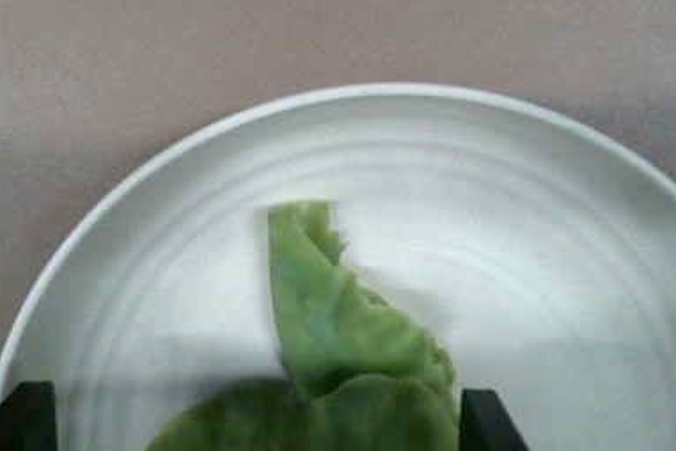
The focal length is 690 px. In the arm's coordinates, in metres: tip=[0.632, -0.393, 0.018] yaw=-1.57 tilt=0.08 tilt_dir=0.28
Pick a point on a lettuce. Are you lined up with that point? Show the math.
Lettuce: at (325, 444)
Spot straight below the gripper: (263, 398)
Offset right in the image ≈ 0.016 m
Offset up in the image ≈ -0.008 m
Image right, in the arm's axes = (cos(yaw), sin(yaw)) = (cos(-1.57), sin(-1.57)) = (0.001, -1.000)
Image up, in the arm's axes = (-sin(yaw), cos(yaw)) = (1.000, 0.001)
Move = offset right · image right + offset up · image up = 0.016 · (0.001, -1.000) + (-0.008) · (1.000, 0.001) = (-0.008, -0.016) m
Goal = tip + move = (0.632, -0.393) + (-0.008, -0.016) = (0.624, -0.409) m
Length of the move = √((-0.008)² + (-0.016)²) = 0.018 m
Lined up (within 0.02 m)? 0.018 < 0.02, so yes
